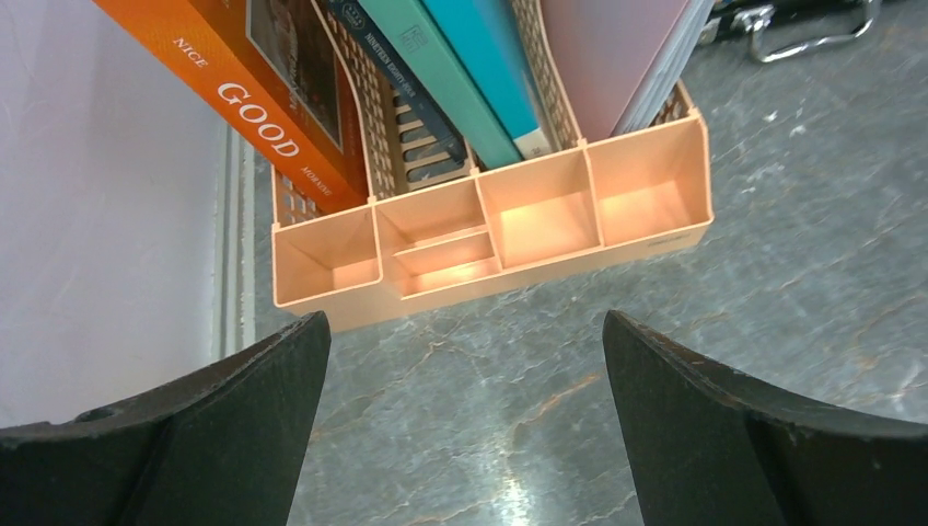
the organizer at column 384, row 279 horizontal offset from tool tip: left 0.062 m
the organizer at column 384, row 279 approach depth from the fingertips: 0.137 m
